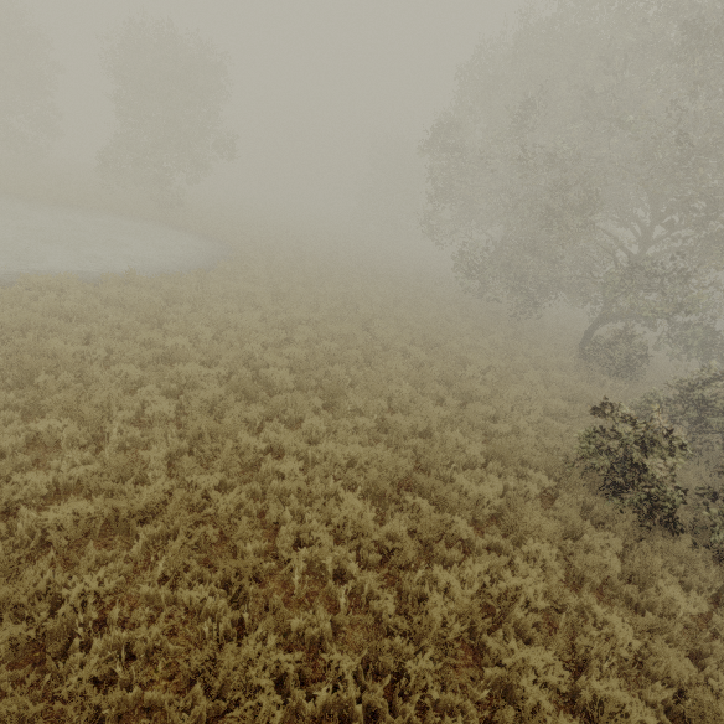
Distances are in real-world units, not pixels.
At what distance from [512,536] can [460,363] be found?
8.72 m

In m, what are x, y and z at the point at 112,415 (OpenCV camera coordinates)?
(-4.69, 1.01, 7.29)

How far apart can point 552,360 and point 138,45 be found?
3031 cm

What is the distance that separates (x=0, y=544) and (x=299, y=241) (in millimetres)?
30853

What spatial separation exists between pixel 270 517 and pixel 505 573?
3736 mm

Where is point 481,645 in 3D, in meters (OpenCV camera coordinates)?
(1.56, 3.70, 5.26)

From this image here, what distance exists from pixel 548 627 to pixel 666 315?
1356 cm

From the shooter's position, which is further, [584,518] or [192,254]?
[192,254]

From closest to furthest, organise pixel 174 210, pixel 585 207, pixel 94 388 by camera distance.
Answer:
1. pixel 94 388
2. pixel 585 207
3. pixel 174 210

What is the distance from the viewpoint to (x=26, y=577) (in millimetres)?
4304

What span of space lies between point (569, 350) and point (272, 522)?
18.8 m

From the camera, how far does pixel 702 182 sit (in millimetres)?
14687

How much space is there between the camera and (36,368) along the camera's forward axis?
7.68m

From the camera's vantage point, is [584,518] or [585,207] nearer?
[584,518]

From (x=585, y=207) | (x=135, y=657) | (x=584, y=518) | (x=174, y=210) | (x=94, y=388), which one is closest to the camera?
(x=135, y=657)

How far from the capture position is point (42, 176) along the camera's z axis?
29.4m

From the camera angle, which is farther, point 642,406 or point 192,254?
point 192,254

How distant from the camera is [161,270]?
1682 centimetres

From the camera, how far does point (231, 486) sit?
21.4 ft

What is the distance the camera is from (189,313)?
41.9 ft
